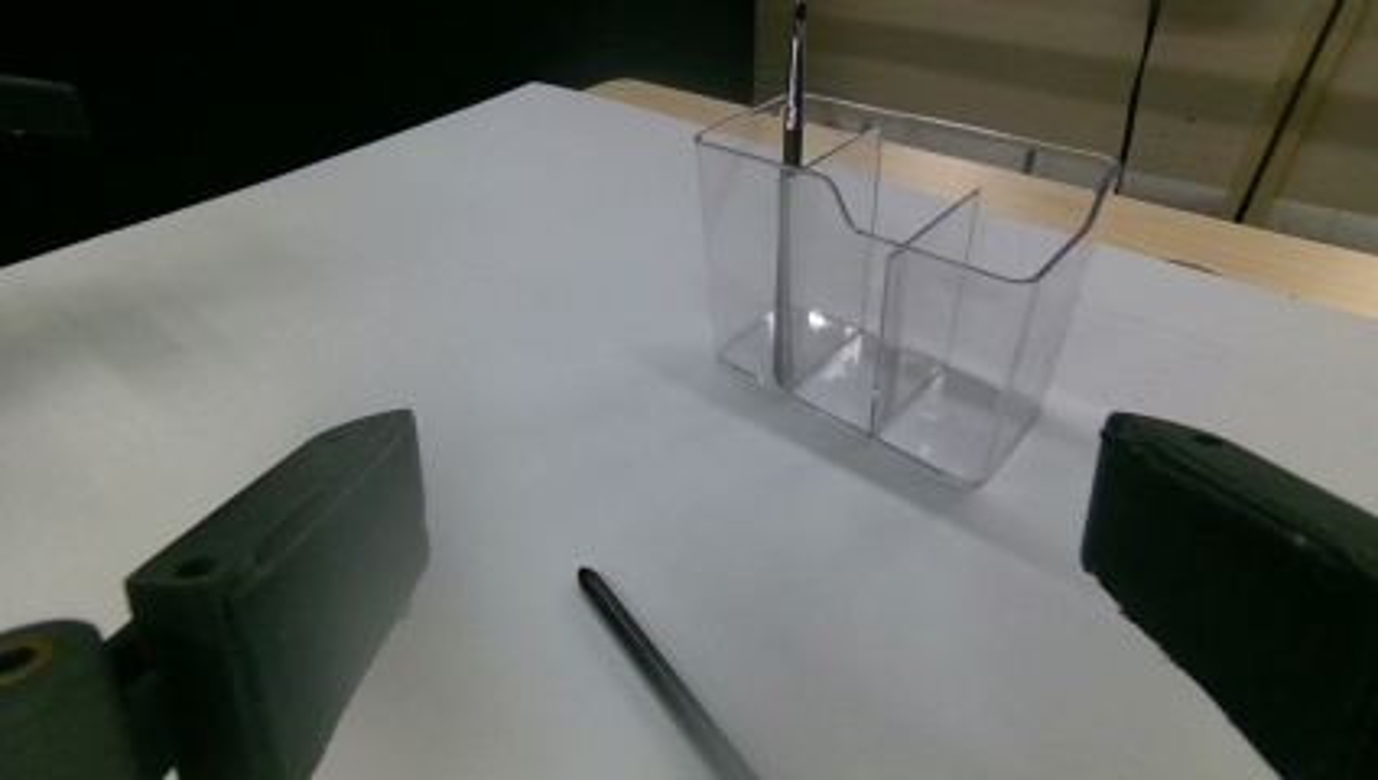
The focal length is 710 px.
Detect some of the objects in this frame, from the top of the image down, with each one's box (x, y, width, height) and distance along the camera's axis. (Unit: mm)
- black pen: [774, 0, 32, 390]; 273 mm
- clear plastic organizer: [696, 98, 422, 386]; 215 mm
- black pen: [578, 569, 179, 211]; 204 mm

